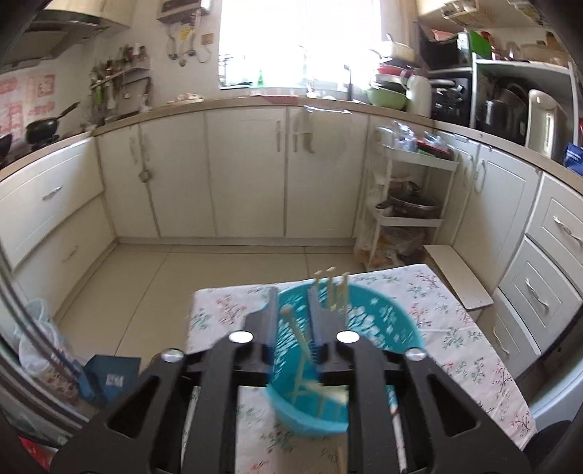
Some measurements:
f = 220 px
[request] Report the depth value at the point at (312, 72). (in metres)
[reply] 1.249 m.
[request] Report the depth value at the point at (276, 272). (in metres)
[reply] 1.079 m.
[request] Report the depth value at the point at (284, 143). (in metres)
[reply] 0.950 m.
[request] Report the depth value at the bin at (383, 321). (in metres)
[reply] 0.170 m.
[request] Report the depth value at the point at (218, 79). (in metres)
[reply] 1.219 m.
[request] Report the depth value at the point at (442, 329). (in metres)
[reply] 0.306 m.
